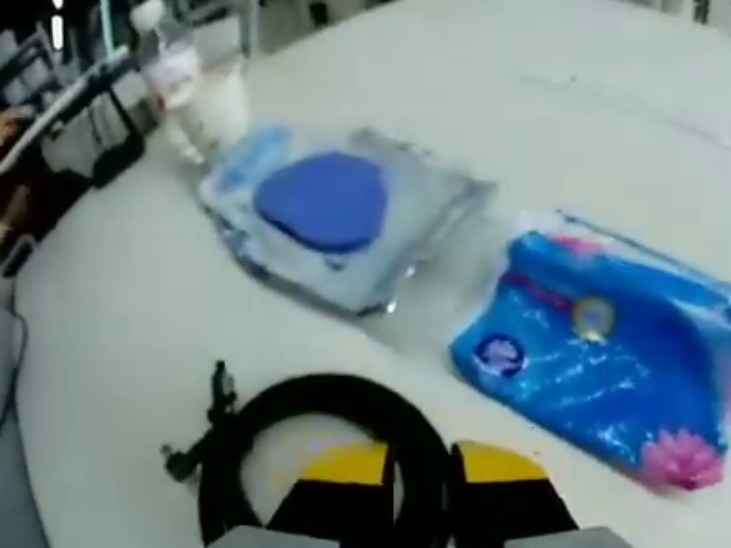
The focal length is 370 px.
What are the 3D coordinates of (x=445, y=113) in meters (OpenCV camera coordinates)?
(0.063, -0.133, 0.282)

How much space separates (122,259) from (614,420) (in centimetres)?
36.2

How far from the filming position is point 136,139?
43.2 cm

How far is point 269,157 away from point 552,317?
233 millimetres

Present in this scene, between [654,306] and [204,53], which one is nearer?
[654,306]

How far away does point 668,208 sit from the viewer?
168 millimetres

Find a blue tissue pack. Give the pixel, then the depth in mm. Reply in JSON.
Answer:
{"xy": [614, 357], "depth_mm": 122}

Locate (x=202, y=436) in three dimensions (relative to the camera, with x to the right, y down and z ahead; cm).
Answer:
(-8.2, 7.9, 15.9)

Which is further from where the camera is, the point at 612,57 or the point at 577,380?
the point at 612,57

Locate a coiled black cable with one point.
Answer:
(253,429)

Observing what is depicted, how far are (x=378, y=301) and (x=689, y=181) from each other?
223mm

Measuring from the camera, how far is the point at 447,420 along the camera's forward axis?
13.8 centimetres

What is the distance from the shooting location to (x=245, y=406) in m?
0.149

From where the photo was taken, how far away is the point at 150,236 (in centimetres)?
28.8

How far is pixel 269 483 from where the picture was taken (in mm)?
138

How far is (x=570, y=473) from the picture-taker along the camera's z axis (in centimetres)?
10.9

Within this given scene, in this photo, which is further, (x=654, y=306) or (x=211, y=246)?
(x=211, y=246)

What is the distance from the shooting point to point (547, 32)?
1.267 ft

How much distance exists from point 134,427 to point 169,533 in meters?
0.067
